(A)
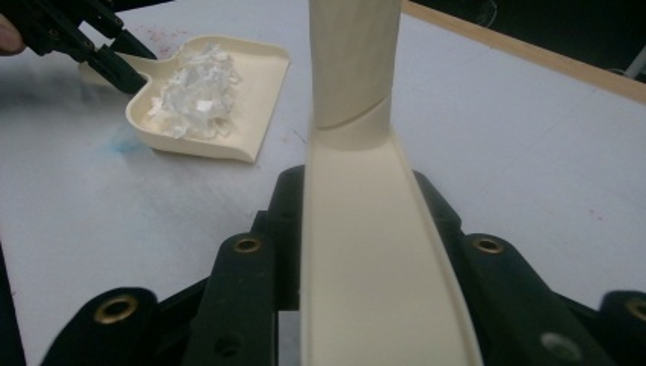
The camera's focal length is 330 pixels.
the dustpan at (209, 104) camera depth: 26.6 cm.
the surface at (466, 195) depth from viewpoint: 23.7 cm.
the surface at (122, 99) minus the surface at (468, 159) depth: 4.7 cm.
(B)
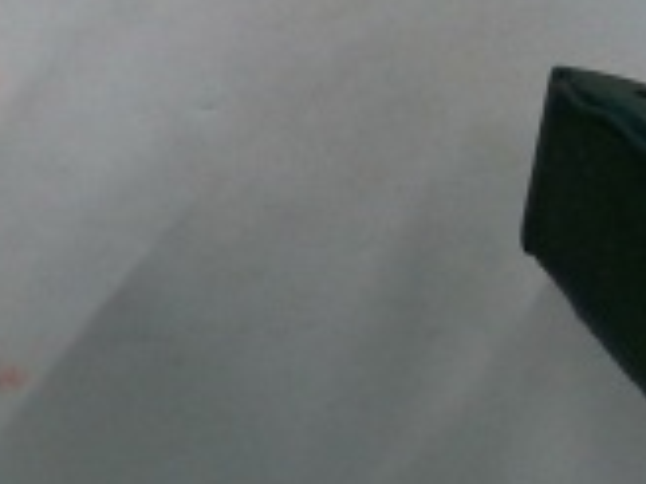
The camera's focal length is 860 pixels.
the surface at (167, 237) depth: 12.2 cm.
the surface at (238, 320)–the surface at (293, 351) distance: 0.9 cm.
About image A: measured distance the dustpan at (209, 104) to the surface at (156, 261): 13.1 cm.
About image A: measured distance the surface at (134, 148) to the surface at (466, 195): 25.8 cm.
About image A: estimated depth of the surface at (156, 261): 19.6 cm.
